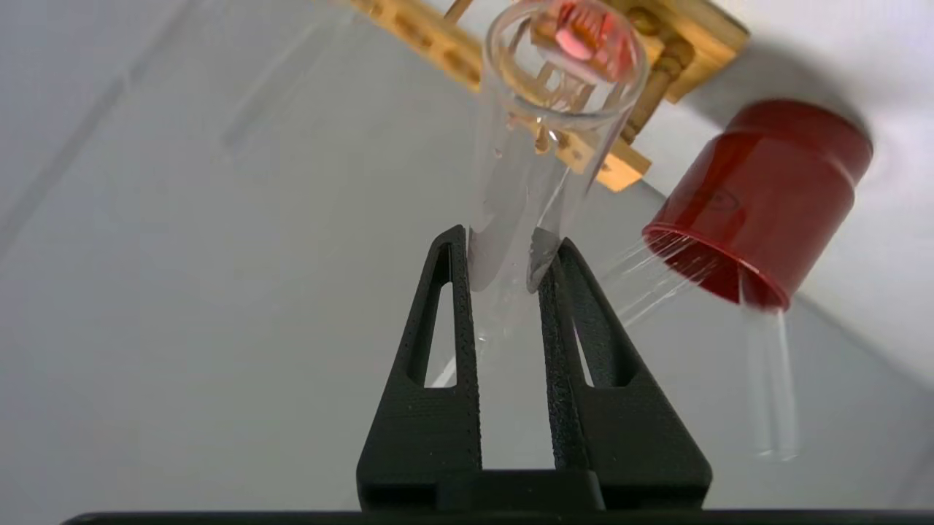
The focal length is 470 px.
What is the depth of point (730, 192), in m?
0.231
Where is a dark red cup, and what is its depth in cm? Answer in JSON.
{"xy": [765, 197], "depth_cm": 22.4}
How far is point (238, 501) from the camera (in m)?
0.445
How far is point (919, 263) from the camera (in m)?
0.294
